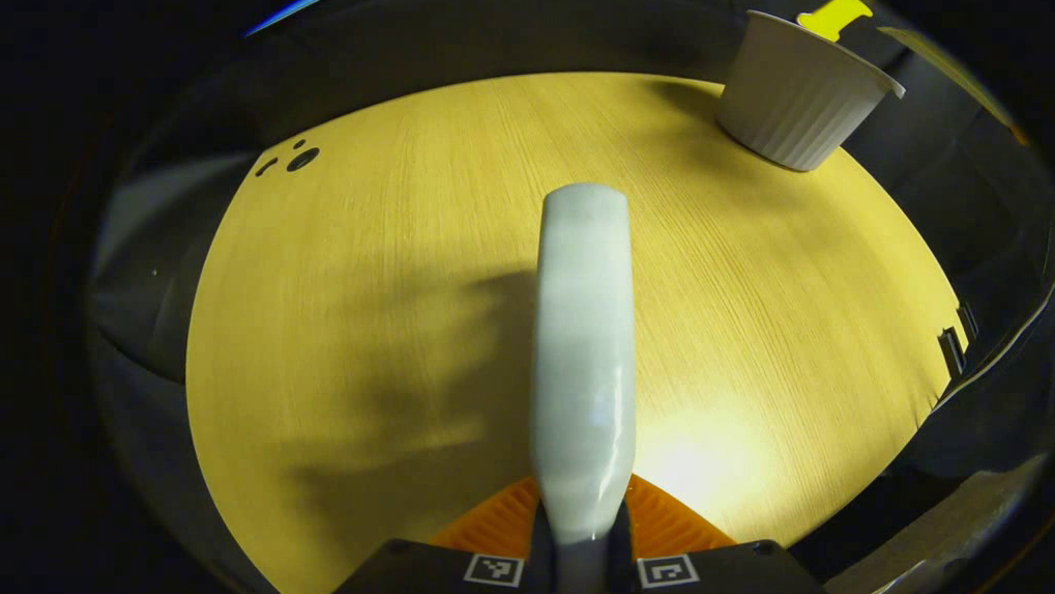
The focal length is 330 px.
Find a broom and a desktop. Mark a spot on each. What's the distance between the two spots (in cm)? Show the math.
Broom: pixel (584, 350), depth ≈ 10.8 cm
Desktop: pixel (774, 287), depth ≈ 25.2 cm
Difference across the image ≈ 17.8 cm
Depth difference = 25.2 - 10.8 = 14.4 cm
Distance = √(difference across the image² + depth difference²) = √(17.8² + 14.4²) = 22.9 cm
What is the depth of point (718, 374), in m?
0.218
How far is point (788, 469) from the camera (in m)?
0.193
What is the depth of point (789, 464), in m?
0.195
